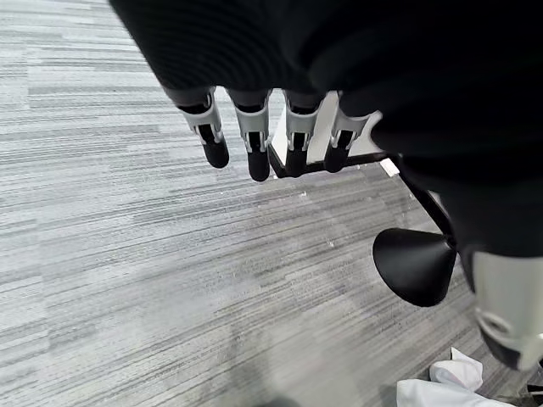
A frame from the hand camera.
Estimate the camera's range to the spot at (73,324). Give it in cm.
45.9cm
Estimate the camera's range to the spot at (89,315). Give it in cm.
47.3cm
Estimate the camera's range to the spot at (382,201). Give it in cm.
91.0cm
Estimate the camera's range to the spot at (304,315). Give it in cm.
61.0cm
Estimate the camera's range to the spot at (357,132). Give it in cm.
15.0cm
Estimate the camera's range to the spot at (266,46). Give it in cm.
6.4cm
